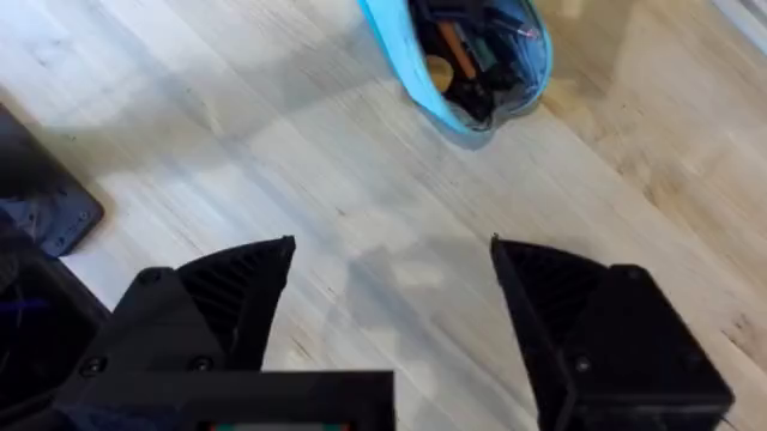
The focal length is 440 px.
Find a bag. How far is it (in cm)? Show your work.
Location: (496, 28)
Edges: (392, 66), (550, 66)
Size in the image = 550 − 392 = 158 px
Actual size ≈ 13.5 cm
Depth = focal length × actual size ÷ size in the image = 440 × 13.5 ÷ 158 = 37.6 cm
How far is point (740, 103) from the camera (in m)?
0.410
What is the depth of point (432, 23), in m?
0.395
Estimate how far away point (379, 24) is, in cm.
40.5
